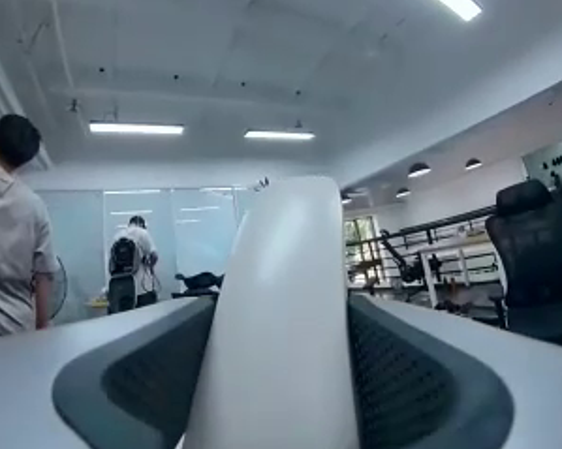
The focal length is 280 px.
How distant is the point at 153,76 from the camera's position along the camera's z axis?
3476mm

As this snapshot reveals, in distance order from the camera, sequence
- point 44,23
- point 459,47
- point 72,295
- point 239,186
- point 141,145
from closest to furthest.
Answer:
point 44,23 → point 459,47 → point 72,295 → point 141,145 → point 239,186

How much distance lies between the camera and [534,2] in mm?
2035

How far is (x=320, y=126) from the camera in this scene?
558.3cm

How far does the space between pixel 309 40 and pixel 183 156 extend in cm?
282.5

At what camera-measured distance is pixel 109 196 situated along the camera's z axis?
403.2cm

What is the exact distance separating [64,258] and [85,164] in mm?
1457

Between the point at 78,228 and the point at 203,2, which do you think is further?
the point at 78,228

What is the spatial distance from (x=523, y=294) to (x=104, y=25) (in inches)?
173.49

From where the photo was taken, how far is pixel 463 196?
5854 mm

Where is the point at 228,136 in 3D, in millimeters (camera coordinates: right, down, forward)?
(-999, -1626, 5062)

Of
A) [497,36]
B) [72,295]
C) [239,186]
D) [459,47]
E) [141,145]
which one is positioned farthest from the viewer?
[239,186]

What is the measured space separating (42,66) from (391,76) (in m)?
5.325

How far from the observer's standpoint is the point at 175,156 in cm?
457.8

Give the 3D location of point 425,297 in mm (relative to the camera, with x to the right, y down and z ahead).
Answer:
(2003, 1091, 3789)

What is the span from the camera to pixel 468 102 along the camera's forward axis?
10.519 feet

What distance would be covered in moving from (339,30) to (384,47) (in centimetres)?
90.3

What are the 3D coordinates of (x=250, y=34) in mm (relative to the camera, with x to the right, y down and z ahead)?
(-394, -2337, 2999)

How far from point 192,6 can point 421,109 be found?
3.562 meters

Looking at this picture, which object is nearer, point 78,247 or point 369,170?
point 78,247

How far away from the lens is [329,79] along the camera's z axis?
427.5cm

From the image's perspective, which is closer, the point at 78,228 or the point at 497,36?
the point at 497,36

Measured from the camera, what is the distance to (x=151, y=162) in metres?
4.378
